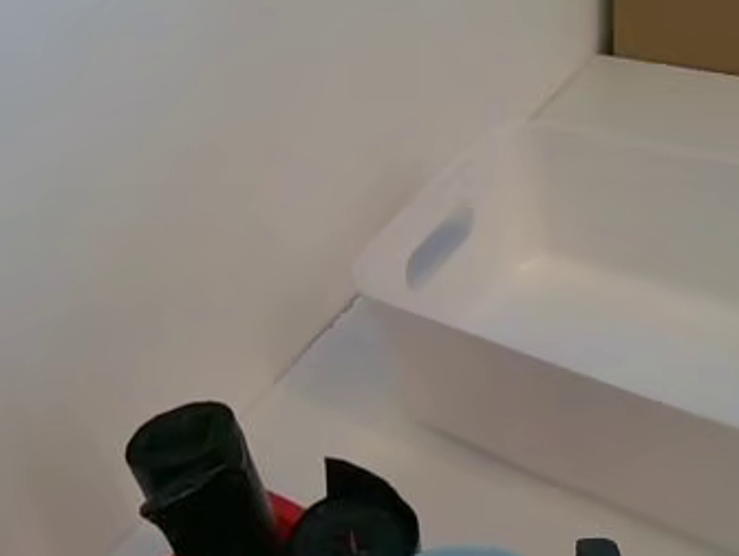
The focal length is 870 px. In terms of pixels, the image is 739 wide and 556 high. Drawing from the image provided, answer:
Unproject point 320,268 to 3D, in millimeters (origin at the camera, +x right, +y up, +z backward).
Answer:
(-33, 7, -621)

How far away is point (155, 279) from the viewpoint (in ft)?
1.64

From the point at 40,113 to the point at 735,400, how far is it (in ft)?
1.39

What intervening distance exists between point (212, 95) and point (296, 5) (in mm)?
84

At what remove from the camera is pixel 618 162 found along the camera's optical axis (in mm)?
557

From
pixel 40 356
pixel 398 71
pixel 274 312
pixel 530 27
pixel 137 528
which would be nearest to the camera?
pixel 40 356

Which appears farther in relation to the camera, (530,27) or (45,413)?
(530,27)

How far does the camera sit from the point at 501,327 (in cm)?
60.2

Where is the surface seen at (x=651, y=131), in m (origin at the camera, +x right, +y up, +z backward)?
(0.256, 0.133, -0.774)

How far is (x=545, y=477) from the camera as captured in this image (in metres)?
0.50

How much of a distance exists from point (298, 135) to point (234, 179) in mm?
60

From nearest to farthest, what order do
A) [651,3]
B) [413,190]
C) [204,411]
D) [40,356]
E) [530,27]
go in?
[204,411] → [40,356] → [413,190] → [530,27] → [651,3]

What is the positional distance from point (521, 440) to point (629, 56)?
0.54 m

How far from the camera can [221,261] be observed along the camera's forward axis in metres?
0.54

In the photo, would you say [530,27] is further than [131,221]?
Yes

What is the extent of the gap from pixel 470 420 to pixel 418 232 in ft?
0.40

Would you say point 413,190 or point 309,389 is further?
point 413,190

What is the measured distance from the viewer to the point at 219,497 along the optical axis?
14.18 inches

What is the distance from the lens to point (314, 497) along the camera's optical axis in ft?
1.75

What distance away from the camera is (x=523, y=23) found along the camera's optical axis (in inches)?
30.06

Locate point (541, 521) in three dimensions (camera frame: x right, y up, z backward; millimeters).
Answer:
(98, -138, -483)

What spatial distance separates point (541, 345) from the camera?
0.58m

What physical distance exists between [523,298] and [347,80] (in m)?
0.20
